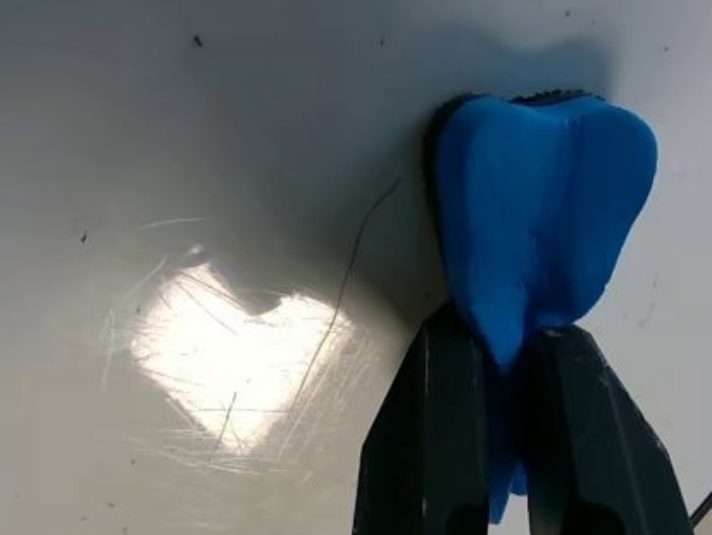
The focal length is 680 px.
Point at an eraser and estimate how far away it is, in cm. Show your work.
Location: (540, 204)
Opposite edges: (440, 235), (630, 228)
Span in the image = √((630 − 440)² + (235 − 228)²) = 190 px
Real span ≈ 3.1 cm
Distance from the camera = focal length × real span / span in the image = 680 × 3.1 / 190 = 11.1 cm
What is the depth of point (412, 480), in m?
0.088
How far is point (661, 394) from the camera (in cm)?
17.7
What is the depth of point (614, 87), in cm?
12.4
